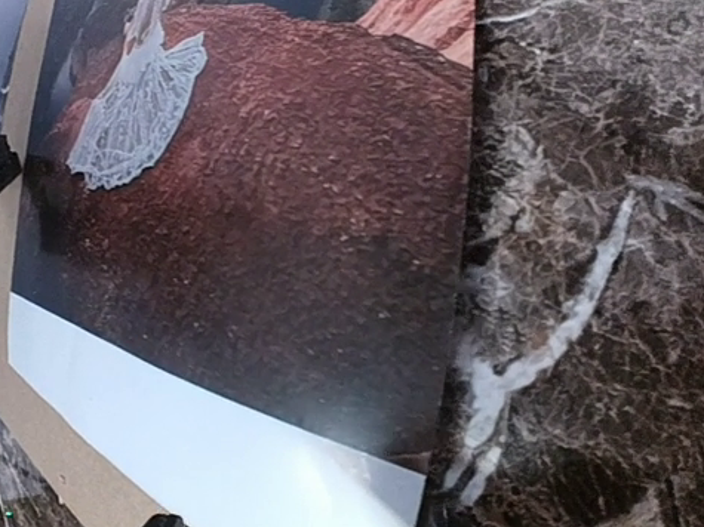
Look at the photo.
Of the point at x=646, y=335 and the point at x=12, y=477, which sits deeper in the scene?
point at x=12, y=477
Of the point at x=249, y=447 and the point at x=483, y=176, which sits deeper in the scene?
point at x=249, y=447
Of the point at x=17, y=191 and the point at x=406, y=227, which sits deeper in the scene?
point at x=17, y=191
Where along the depth axis is the point at x=451, y=358, counting from the camera? In mm, please. A rough figure will do. Just the number.
103
Judging from the image, how far is the point at x=646, y=335 from the point at x=451, y=358? In mm, please. A rough figure will do. Just the number.
40
